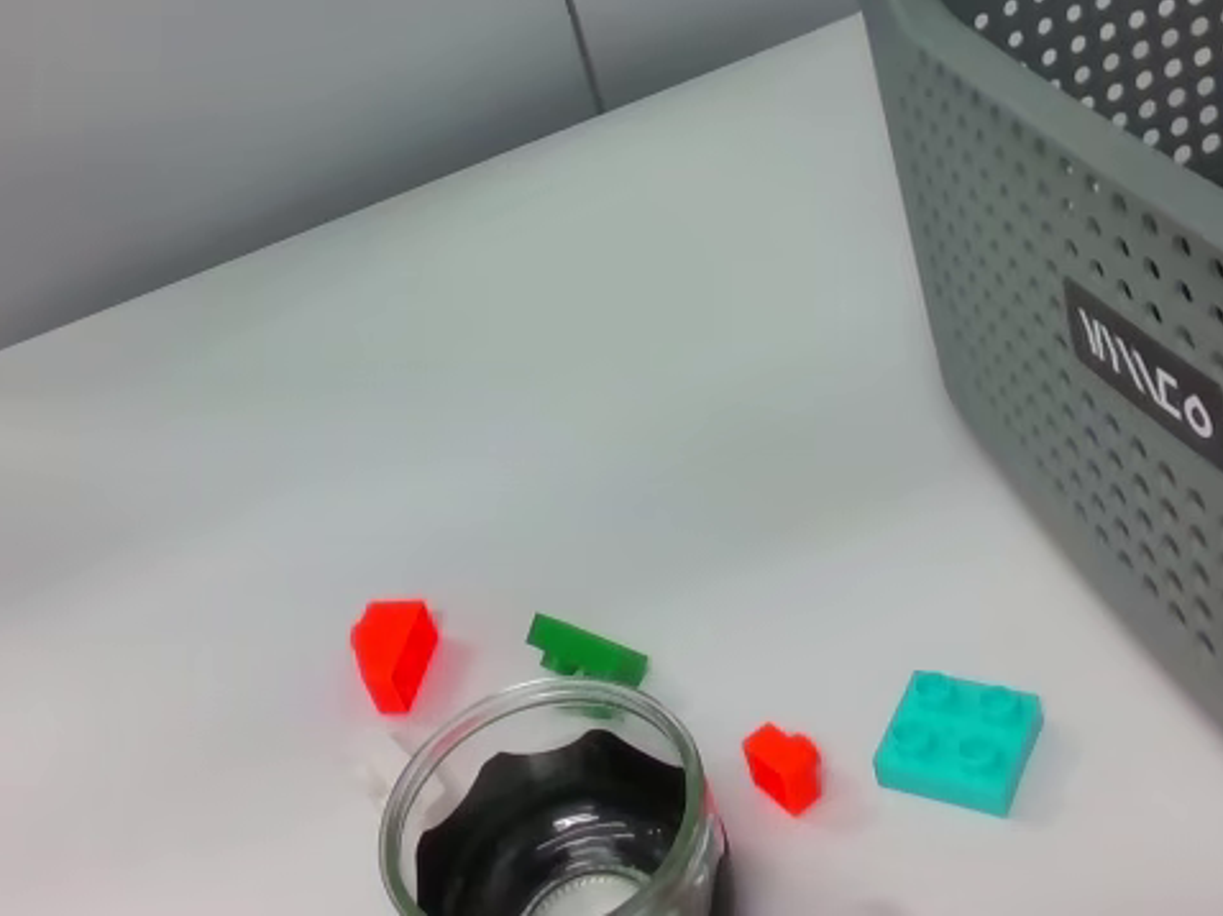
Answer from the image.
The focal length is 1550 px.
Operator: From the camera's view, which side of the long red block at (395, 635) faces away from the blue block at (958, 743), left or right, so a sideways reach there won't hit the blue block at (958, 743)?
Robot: left
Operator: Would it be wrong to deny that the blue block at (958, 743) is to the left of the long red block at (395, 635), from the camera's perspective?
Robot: no
